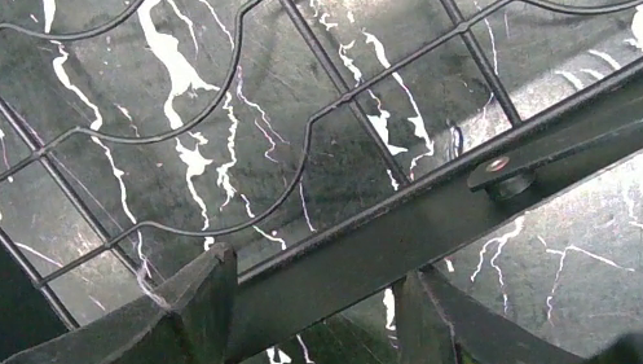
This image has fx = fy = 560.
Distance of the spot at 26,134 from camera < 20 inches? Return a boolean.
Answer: true
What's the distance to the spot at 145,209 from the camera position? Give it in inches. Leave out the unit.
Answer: 8.1
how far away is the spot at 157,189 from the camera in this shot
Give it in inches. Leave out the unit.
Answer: 7.9
